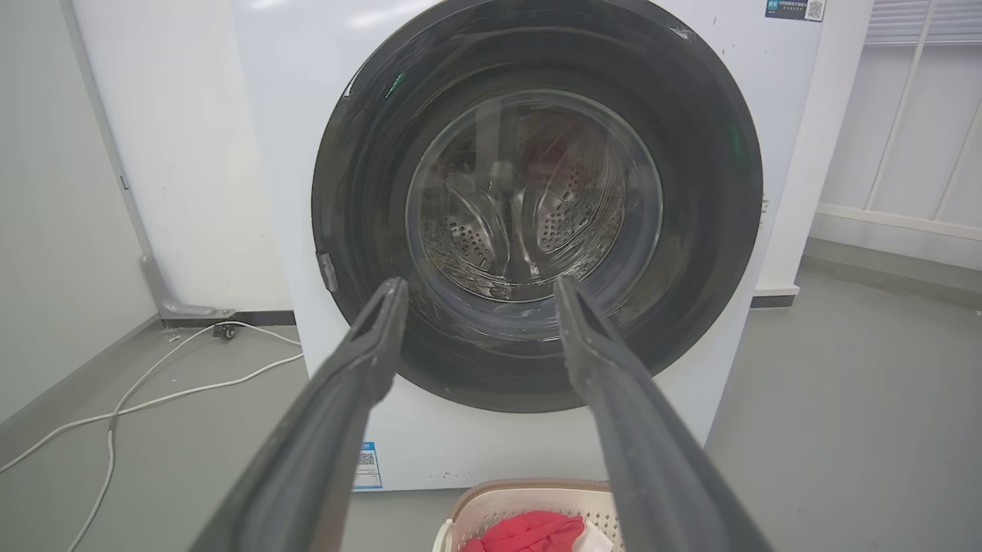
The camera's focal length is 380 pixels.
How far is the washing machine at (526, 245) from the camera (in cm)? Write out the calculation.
Real span: about 59.6 cm
Edge pixels: (279, 245), (766, 245)
Span in pixels = 766 - 279 = 487 px
Distance = focal length * real span / span in pixels = 380 * 59.6 / 487 = 46.5 cm
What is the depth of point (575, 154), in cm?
45.0
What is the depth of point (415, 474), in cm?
60.7
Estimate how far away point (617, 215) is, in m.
0.489
